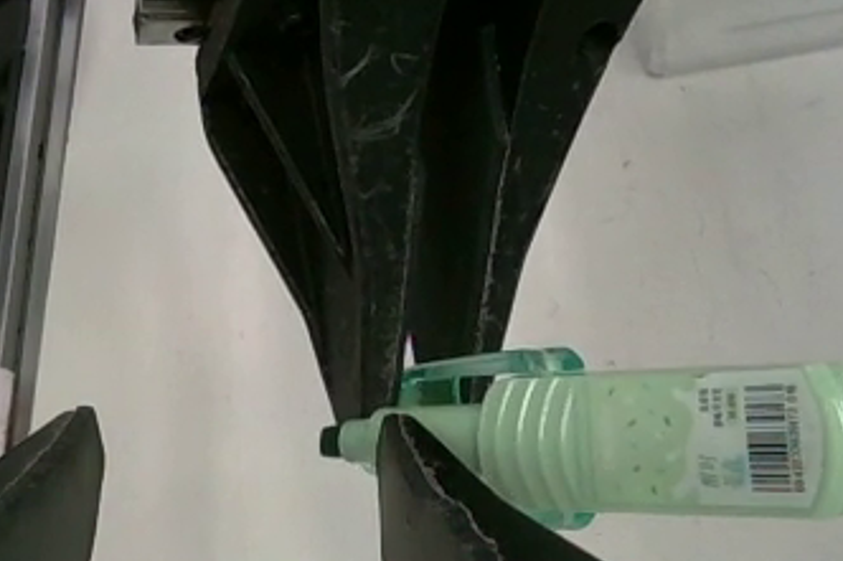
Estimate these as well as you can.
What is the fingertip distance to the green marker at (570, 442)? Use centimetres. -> About 4.8 cm from the green marker at (570, 442).
